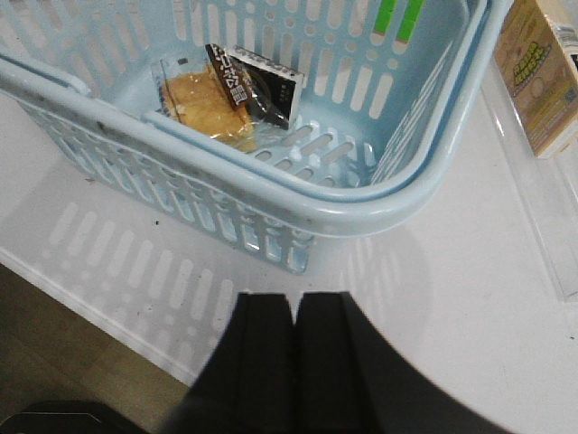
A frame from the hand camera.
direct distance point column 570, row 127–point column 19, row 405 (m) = 1.18
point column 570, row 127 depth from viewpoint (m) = 0.40
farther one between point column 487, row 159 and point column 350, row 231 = point column 487, row 159
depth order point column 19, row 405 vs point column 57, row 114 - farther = point column 19, row 405
